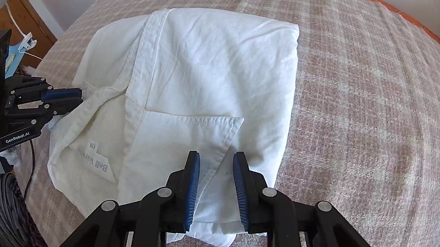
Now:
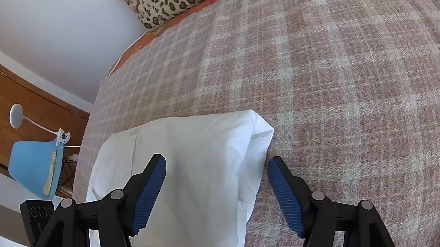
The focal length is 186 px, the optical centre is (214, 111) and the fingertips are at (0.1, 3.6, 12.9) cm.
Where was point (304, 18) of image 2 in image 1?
[323, 11]
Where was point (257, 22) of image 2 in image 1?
[289, 0]
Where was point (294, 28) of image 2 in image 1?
[314, 13]
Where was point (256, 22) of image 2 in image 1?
[288, 0]
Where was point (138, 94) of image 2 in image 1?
[157, 8]
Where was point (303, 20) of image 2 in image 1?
[321, 12]
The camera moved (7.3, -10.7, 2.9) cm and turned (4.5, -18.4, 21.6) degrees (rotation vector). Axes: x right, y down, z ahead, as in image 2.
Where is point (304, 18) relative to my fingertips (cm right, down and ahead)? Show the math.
Same point in image 1: (323, 11)
Lens distortion: too large to triangulate
Estimated depth ~ 14.5 cm
Right of the camera ~ 8.6 cm
Down from the camera ~ -8.9 cm
Offset = (right, down, depth) - fingertips = (8.6, -8.9, 14.5) - (0.1, 3.6, 12.9) = (8.5, -12.5, 1.6) cm
Between the fingers? no
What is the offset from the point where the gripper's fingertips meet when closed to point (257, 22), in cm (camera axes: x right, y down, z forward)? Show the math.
Same point in image 1: (289, 0)
Lens distortion: too large to triangulate
Estimated depth ~ 18.9 cm
Right of the camera ~ 4.9 cm
Down from the camera ~ -10.2 cm
Offset = (right, down, depth) - fingertips = (4.9, -10.2, 18.9) - (0.1, 3.6, 12.9) = (4.8, -13.8, 6.0) cm
Between the fingers? no
